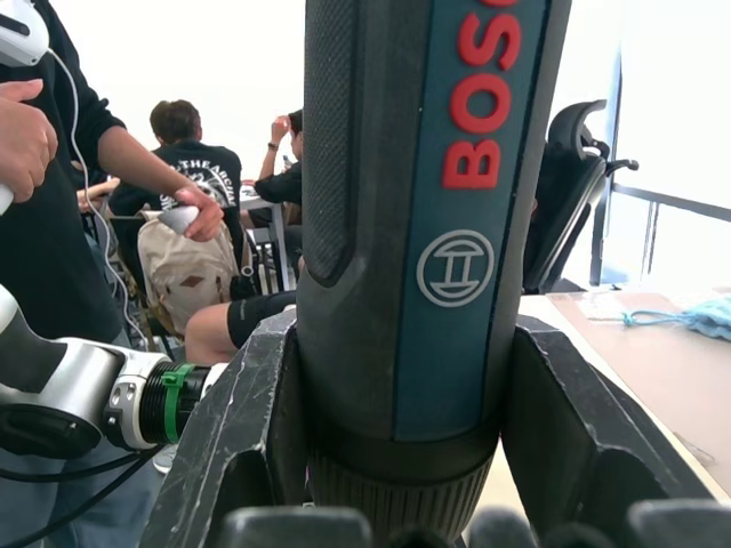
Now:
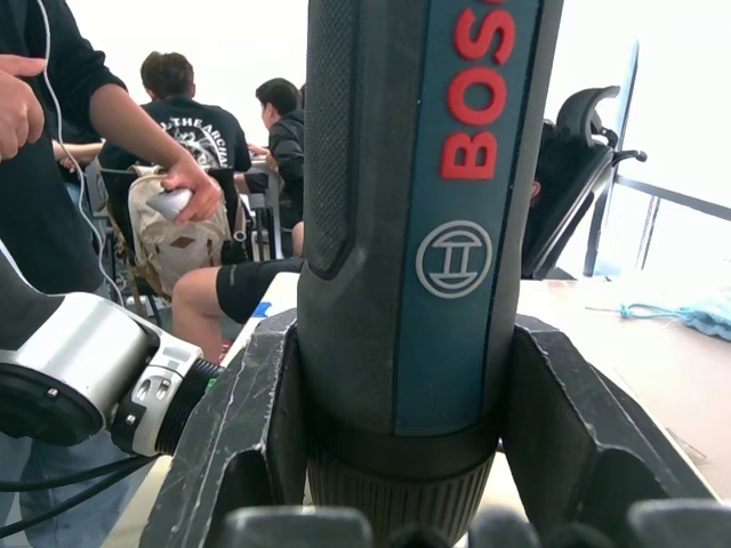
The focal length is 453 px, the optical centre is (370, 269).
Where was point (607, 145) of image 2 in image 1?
[599, 156]
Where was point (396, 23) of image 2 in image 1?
on the gripper
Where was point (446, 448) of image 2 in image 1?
on the gripper
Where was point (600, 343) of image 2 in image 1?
[604, 352]
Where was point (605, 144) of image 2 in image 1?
[598, 155]
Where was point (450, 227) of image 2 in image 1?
moved
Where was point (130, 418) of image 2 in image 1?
moved
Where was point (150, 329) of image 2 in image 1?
moved
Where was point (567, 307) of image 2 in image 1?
[570, 319]
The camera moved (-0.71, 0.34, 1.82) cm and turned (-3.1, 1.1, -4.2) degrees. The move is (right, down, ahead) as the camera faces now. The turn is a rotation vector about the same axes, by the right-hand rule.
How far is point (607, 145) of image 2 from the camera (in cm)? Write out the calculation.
Match in image 1: (599, 156)
Lens distortion: small
Without the rotation = (599, 156) rotated by (3.1, -1.1, 4.2) degrees = (600, 148)
Shift in x = 600 − 607 = -7 px, too small to triangulate
Depth by eye ≈ 105.1 cm
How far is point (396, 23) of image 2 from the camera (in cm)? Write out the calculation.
Match in image 1: it moves with the camera, so can't triangulate
Depth by eye ≈ 5.5 cm
